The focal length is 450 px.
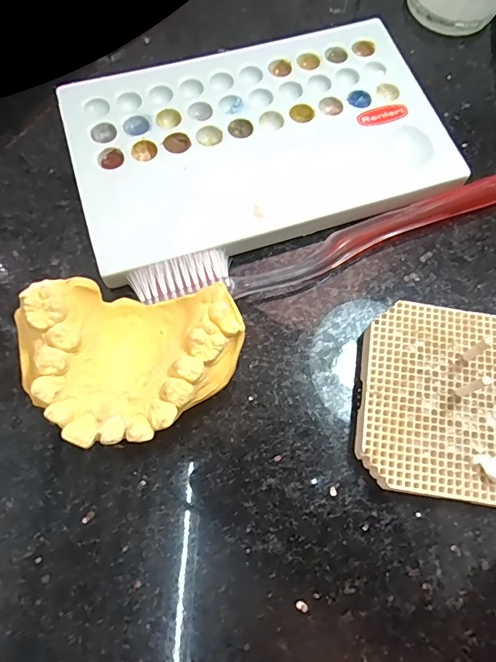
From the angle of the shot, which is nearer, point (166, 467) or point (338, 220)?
point (166, 467)

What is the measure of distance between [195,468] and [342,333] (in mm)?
73

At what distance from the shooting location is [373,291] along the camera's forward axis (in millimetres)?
176

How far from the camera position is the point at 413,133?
0.19m

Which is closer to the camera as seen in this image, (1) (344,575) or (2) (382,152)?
(1) (344,575)

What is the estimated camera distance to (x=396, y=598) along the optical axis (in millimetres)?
141

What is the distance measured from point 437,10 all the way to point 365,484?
0.22 meters

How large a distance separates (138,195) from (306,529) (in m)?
0.14

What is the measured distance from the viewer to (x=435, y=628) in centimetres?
13.9

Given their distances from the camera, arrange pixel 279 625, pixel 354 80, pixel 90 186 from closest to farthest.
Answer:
pixel 279 625 → pixel 90 186 → pixel 354 80

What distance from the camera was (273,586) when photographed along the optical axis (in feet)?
0.46

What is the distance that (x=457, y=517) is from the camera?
14.9cm

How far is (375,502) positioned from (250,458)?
0.04 meters

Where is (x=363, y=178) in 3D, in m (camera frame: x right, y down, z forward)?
(0.047, -0.062, 0.182)

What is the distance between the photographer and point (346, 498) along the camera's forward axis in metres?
0.15

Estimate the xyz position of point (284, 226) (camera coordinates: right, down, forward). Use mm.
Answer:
(14, -40, 174)

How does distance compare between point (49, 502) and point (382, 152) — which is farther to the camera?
point (382, 152)

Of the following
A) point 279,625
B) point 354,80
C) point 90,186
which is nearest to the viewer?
point 279,625

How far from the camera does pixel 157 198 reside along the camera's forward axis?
0.570ft

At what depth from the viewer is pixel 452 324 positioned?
162mm

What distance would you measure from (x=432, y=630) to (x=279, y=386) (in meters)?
0.09

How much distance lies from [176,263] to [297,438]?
3.01 inches

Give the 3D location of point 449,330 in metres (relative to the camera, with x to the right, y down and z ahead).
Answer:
(0.073, 0.000, 0.161)
